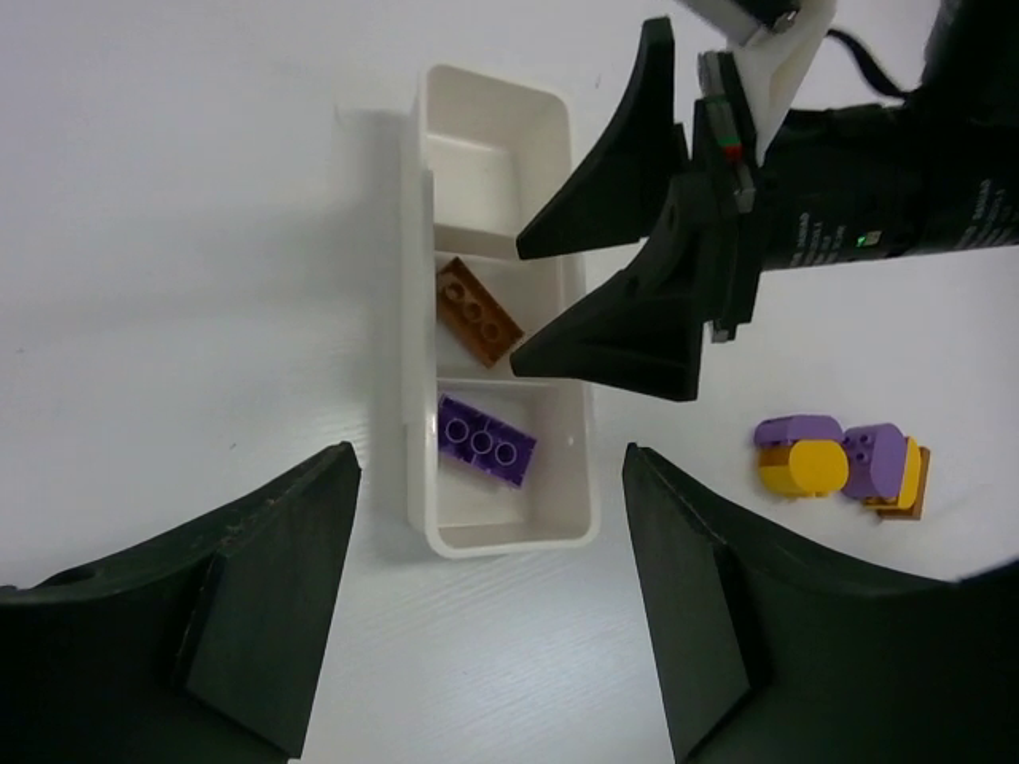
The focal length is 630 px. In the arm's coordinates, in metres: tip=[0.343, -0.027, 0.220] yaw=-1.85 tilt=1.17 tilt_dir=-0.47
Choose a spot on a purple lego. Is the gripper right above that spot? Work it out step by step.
Purple lego: at (475, 438)
Spot straight below the gripper: (342, 509)
Offset right in the picture ~ 0.069 m
Offset up in the picture ~ 0.040 m
Picture right, in the arm's axes = (cos(yaw), sin(yaw)) = (cos(-1.85), sin(-1.85)) = (-0.276, -0.961)
Picture up, in the arm's axes = (-sin(yaw), cos(yaw)) = (0.961, -0.276)
Move = offset right * picture right + offset up * picture up = 0.069 * (-0.276, -0.961) + 0.040 * (0.961, -0.276) = (0.019, -0.077) m
Target = tip + move = (0.343, -0.027) + (0.019, -0.077) = (0.362, -0.104) m
Distance to move = sqrt(0.019**2 + (-0.077)**2) = 0.079 m
Lined up (within 0.02 m)? 0.079 >= 0.02, so no
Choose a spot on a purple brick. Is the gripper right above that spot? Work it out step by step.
Purple brick: at (793, 428)
Spot straight below the gripper: (342, 509)
Offset right in the picture ~ 0.316 m
Offset up in the picture ~ 0.062 m
Picture right, in the arm's axes = (cos(yaw), sin(yaw)) = (cos(-1.85), sin(-1.85)) = (-0.276, -0.961)
Picture up, in the arm's axes = (-sin(yaw), cos(yaw)) = (0.961, -0.276)
Move = offset right * picture right + offset up * picture up = 0.316 * (-0.276, -0.961) + 0.062 * (0.961, -0.276) = (-0.028, -0.321) m
Target = tip + move = (0.343, -0.027) + (-0.028, -0.321) = (0.315, -0.348) m
Distance to move = sqrt((-0.028)**2 + (-0.321)**2) = 0.322 m
Lined up (within 0.02 m)? 0.322 >= 0.02, so no
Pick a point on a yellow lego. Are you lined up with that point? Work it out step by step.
Yellow lego: at (808, 468)
Spot straight below the gripper: (342, 509)
Offset right in the picture ~ 0.328 m
Offset up in the picture ~ 0.033 m
Picture right, in the arm's axes = (cos(yaw), sin(yaw)) = (cos(-1.85), sin(-1.85)) = (-0.276, -0.961)
Picture up, in the arm's axes = (-sin(yaw), cos(yaw)) = (0.961, -0.276)
Move = offset right * picture right + offset up * picture up = 0.328 * (-0.276, -0.961) + 0.033 * (0.961, -0.276) = (-0.059, -0.324) m
Target = tip + move = (0.343, -0.027) + (-0.059, -0.324) = (0.284, -0.351) m
Distance to move = sqrt((-0.059)**2 + (-0.324)**2) = 0.329 m
Lined up (within 0.02 m)? 0.329 >= 0.02, so no
